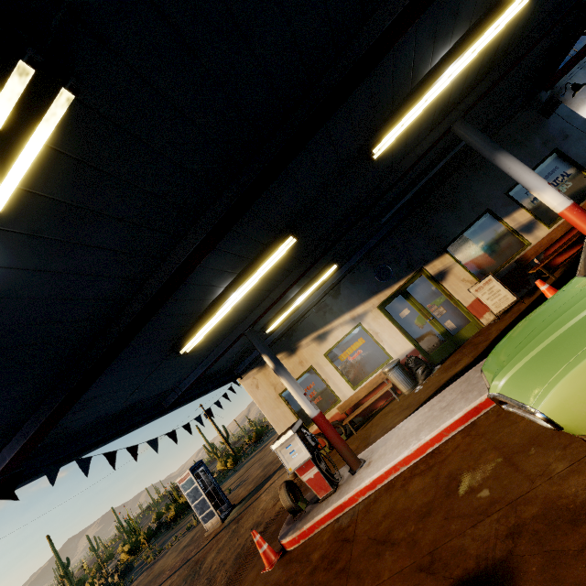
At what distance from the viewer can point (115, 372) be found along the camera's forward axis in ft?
15.0

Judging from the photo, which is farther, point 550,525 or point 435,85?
point 435,85

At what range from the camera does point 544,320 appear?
351cm

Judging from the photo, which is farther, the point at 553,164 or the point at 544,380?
the point at 553,164

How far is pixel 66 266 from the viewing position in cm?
246

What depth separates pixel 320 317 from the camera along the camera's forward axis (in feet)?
34.2

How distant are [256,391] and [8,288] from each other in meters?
9.66

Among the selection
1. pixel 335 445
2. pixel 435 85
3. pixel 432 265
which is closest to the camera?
pixel 435 85

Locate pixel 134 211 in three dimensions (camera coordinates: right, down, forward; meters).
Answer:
(-1.35, -0.70, 2.49)

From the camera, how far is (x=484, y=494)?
3.42m

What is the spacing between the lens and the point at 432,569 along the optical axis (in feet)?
10.2

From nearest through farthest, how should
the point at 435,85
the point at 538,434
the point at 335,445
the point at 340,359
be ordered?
the point at 538,434
the point at 435,85
the point at 335,445
the point at 340,359

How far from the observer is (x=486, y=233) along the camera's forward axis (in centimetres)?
890

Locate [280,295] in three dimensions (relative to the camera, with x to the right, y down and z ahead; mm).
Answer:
(-287, 53, 6793)

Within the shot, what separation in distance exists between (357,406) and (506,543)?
24.1 ft

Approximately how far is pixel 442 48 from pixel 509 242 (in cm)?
685

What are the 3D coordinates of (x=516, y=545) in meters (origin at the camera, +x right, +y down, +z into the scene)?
(2.03, 2.29, 2.66)

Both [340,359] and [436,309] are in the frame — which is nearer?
[436,309]

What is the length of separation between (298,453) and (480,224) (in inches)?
328

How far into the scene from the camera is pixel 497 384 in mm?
3350

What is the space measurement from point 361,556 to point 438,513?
1343 mm

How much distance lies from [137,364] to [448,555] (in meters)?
4.88

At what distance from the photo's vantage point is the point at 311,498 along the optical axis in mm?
6820
